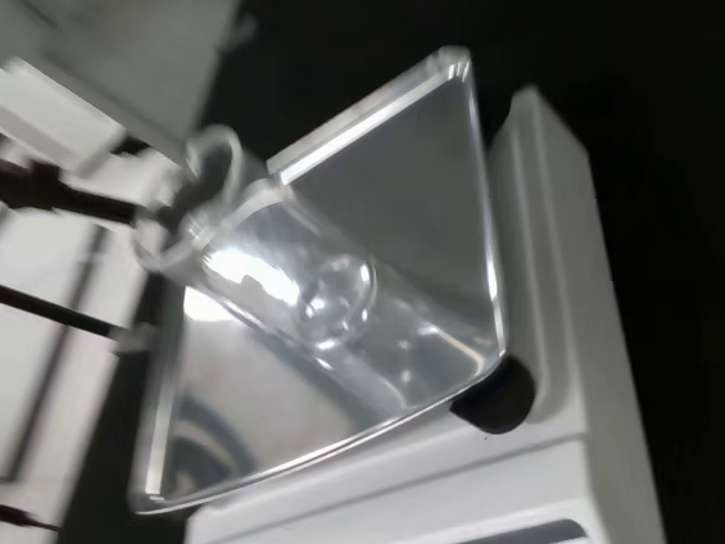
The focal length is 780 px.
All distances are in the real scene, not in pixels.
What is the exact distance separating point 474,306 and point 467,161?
65 mm

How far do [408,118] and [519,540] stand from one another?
180 mm

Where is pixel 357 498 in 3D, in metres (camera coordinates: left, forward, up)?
(0.002, 0.281, -0.081)

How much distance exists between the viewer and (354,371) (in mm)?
297

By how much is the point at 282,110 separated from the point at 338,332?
1.010 ft

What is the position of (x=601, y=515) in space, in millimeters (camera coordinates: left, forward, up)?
(-68, 226, -70)

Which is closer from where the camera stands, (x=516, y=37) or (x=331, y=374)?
(x=331, y=374)

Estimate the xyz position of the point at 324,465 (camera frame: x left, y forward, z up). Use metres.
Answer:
(0.014, 0.294, -0.072)

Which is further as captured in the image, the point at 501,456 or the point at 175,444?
the point at 175,444

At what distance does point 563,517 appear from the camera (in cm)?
23.1

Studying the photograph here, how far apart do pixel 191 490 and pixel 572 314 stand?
17.3 cm

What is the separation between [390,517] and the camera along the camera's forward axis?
0.268 meters

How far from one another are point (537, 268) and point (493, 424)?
0.189ft

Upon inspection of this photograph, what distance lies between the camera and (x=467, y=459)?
0.256m

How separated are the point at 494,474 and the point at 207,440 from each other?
0.141m

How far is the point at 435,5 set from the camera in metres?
0.500

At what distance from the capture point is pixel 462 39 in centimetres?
46.5

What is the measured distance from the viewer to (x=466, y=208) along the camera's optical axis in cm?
29.2

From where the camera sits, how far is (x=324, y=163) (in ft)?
1.206

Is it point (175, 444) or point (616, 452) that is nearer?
point (616, 452)

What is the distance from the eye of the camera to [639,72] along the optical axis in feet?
1.186
